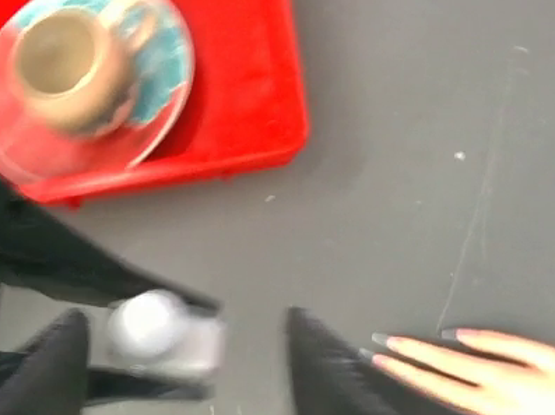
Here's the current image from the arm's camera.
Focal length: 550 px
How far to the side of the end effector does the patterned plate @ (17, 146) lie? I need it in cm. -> left: 17.3 centimeters
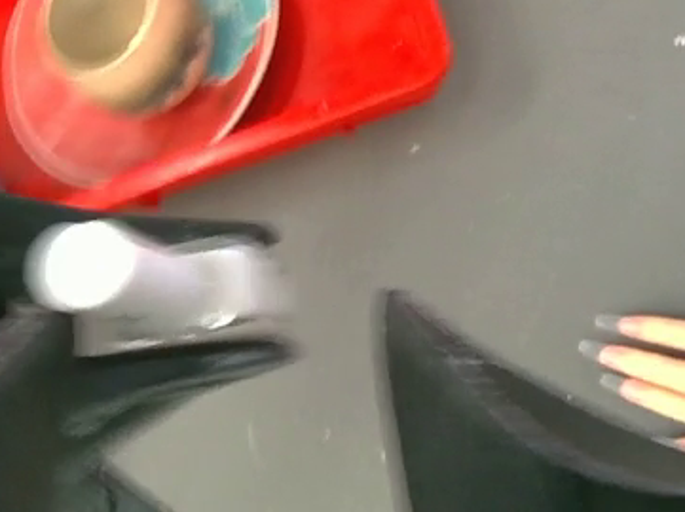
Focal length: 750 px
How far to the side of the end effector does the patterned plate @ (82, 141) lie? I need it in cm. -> left: 11.5 centimeters
